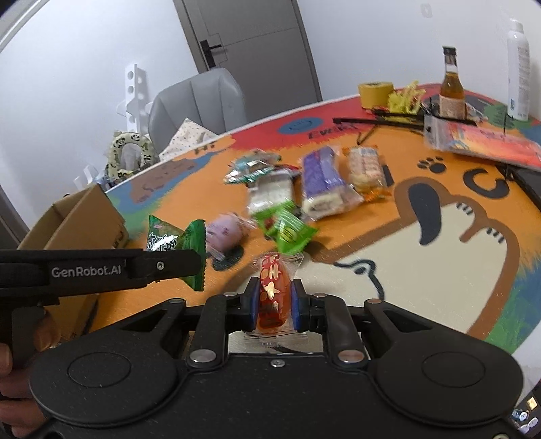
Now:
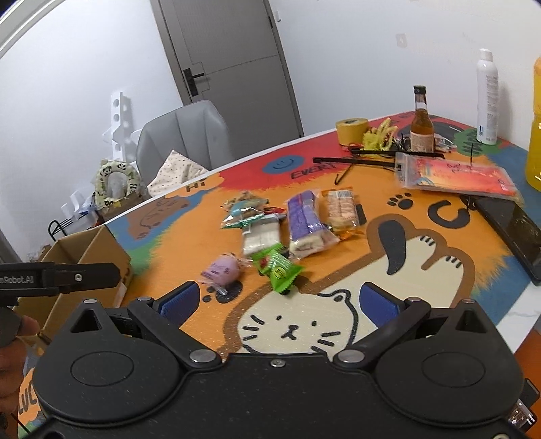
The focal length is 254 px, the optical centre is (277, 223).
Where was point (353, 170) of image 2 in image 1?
[377, 131]
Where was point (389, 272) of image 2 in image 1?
[422, 242]
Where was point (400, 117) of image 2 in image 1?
[426, 87]
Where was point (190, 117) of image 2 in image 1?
[205, 85]
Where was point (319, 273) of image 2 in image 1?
[337, 239]
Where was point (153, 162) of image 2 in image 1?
[166, 131]
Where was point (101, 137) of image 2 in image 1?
[115, 110]
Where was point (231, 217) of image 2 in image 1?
[235, 172]
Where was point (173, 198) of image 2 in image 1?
[180, 161]
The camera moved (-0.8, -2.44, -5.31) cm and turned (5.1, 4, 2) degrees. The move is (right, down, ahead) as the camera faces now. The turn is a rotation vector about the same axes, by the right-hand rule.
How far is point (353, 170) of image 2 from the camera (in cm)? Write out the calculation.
In image 1: (377, 131)
Lens distortion: too large to triangulate
Depth ≈ 47.0 cm
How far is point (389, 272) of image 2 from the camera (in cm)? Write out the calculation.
In image 1: (422, 242)
Lens distortion: too large to triangulate
Depth ≈ 26.4 cm
